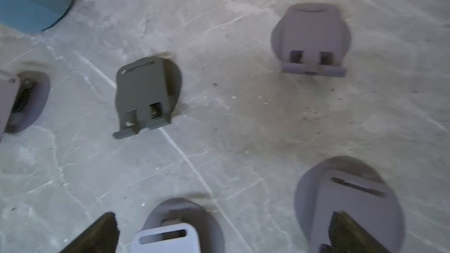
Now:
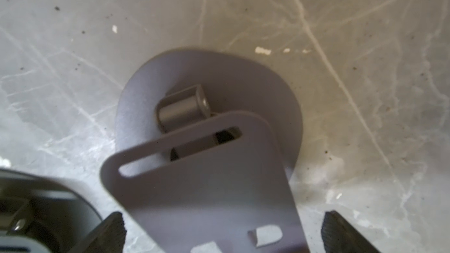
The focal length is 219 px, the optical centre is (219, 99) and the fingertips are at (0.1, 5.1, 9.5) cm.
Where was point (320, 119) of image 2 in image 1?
[228, 247]
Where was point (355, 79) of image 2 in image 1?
[240, 224]
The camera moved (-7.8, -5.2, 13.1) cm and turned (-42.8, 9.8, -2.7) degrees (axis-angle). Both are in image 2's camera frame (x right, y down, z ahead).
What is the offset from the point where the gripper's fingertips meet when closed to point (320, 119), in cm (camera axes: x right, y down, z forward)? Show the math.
Match in image 1: (228, 247)
Lens distortion: small
With the camera's turn undone = (228, 247) rotated by (42.8, -9.8, 2.7) degrees = (188, 65)
Shift in x = 188 - 320 = -132 px
Pixels from centre = 188 - 219 = -31 px
Depth = (focal length * move right - pixels from centre * move ahead) / shift = (219 * (-7.8) - (-31) * 13.1) / (-132) = (-1708.2 - (-406.1)) / (-132) = -1302.1 / (-132) = 9.9 cm
Right of the camera = (x - centre x) * depth / focal length = (320 - 219) * 9.9 / 219 = 4.6 cm
Down from the camera = (y - centre y) * depth / focal length = (119 - 99) * 9.9 / 219 = 0.9 cm
From the fingertips = (right, down, depth) - fingertips = (4.6, 0.9, 9.9) - (0.1, 5.1, 9.5) = (4.5, -4.2, 0.4) cm
Is that point where the fingertips would close? no
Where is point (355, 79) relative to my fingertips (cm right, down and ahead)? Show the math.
Match in image 1: (240, 224)
Lens distortion: small
With the camera's turn undone = (240, 224) rotated by (42.8, -9.8, 2.7) degrees = (199, 48)
Shift in x = 199 - 355 = -156 px
Pixels from centre = 199 - 219 = -20 px
Depth = (focal length * move right - pixels from centre * move ahead) / shift = (219 * (-7.8) - (-20) * 13.1) / (-156) = (-1708.2 - (-262)) / (-156) = -1446.2 / (-156) = 9.3 cm
Right of the camera = (x - centre x) * depth / focal length = (355 - 219) * 9.3 / 219 = 5.8 cm
Down from the camera = (y - centre y) * depth / focal length = (79 - 99) * 9.3 / 219 = -0.8 cm
From the fingertips = (right, down, depth) - fingertips = (5.8, -0.8, 9.3) - (0.1, 5.1, 9.5) = (5.7, -5.9, -0.2) cm
Is that point where the fingertips would close? no
